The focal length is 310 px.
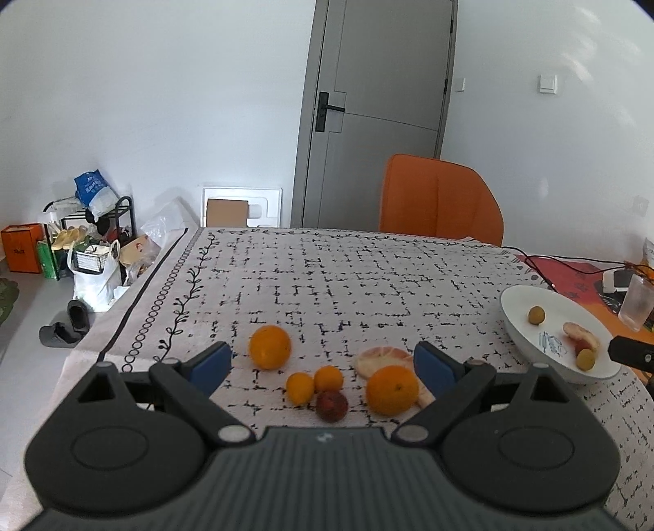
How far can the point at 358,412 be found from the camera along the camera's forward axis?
8.96 inches

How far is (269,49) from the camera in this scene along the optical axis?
1.314 m

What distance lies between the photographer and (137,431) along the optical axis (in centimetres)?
5.2

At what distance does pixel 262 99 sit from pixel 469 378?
5.677ft

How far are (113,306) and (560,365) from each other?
50.3cm

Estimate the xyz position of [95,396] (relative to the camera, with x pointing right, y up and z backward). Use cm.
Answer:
(-7.1, -3.8, -6.8)

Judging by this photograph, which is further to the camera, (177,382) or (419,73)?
(419,73)

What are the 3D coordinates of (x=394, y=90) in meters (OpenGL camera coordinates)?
(0.404, 1.071, -1.522)

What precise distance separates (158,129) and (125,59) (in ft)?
1.767

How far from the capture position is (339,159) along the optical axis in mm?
1676

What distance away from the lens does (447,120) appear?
63.66 inches

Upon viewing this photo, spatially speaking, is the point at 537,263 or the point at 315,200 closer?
the point at 537,263

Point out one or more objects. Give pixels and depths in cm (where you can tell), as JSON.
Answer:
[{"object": "dark red fruit", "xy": [331, 405], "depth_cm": 21.2}, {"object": "yellow-green fruit", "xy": [536, 315], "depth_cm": 34.9}, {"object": "orange chair", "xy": [440, 202], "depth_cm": 89.9}, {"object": "peeled segment", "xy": [581, 334], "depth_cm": 30.1}, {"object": "glass", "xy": [636, 302]}, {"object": "white plate", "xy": [519, 304], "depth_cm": 36.9}]

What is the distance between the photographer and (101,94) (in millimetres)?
1205

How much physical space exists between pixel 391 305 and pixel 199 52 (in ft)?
5.657

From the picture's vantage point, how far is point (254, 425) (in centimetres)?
20.3

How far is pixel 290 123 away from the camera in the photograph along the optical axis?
5.054ft

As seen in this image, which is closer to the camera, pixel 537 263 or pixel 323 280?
pixel 323 280
